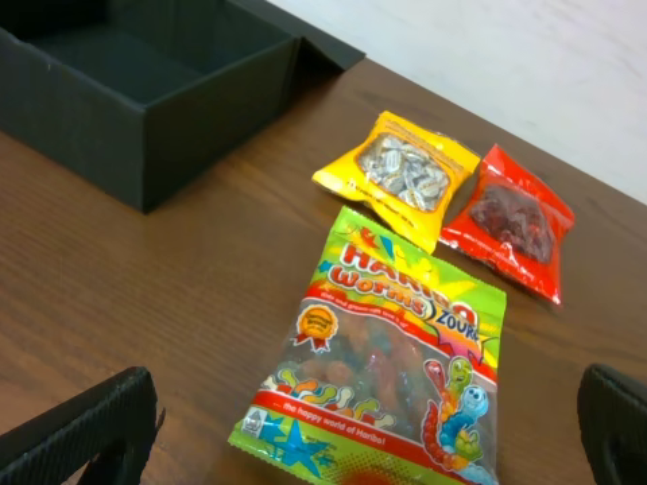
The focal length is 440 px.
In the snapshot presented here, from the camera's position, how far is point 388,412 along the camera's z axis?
0.741 feet

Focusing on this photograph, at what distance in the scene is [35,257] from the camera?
0.250m

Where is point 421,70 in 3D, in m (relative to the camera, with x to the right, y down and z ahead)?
(0.138, -0.241, 0.601)

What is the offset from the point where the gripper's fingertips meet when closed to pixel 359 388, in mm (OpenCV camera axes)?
(11, 43, 136)

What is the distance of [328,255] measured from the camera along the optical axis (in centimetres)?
29.9

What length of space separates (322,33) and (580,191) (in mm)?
397

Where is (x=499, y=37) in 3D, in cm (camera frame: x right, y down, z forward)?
(22.6, -26.4, 54.0)

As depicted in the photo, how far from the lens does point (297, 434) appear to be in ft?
0.670

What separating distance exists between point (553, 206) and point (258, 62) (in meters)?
0.305

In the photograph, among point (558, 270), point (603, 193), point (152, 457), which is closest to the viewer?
point (152, 457)

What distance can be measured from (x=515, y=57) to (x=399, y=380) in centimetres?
48.4

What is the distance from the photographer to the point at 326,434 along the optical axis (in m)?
0.207

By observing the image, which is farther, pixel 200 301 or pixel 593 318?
pixel 593 318

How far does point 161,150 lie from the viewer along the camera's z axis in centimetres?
27.0

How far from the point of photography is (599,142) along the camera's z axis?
0.555m

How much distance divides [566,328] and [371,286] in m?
0.179

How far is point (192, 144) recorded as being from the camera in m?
0.300

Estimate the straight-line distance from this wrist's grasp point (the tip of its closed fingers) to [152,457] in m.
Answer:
0.149

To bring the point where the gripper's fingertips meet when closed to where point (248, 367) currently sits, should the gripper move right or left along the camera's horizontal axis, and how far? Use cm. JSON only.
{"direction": "left", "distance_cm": 4.8}

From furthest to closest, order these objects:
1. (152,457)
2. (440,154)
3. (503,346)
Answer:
(440,154)
(503,346)
(152,457)

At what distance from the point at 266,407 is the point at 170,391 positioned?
0.050 m

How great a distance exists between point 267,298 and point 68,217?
0.128 meters

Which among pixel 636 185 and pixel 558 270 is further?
pixel 636 185

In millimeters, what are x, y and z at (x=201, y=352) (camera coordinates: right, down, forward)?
(-65, 59, 241)

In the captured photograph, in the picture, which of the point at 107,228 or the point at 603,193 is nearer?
the point at 107,228

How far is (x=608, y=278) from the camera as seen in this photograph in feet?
1.330

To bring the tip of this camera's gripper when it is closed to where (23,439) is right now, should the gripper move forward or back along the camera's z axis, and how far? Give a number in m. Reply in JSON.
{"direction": "back", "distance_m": 0.027}
